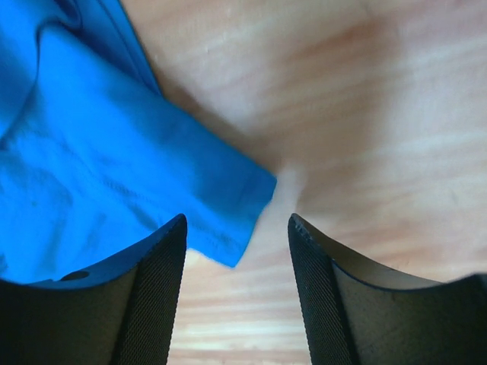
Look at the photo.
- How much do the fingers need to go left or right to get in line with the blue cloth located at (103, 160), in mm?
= 73 to the left
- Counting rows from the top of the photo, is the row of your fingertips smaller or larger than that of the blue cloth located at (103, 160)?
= larger
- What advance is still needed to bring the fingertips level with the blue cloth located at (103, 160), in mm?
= 31
